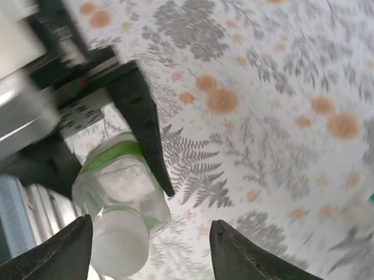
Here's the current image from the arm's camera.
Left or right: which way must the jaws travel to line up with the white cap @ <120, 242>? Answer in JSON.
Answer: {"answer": "left"}
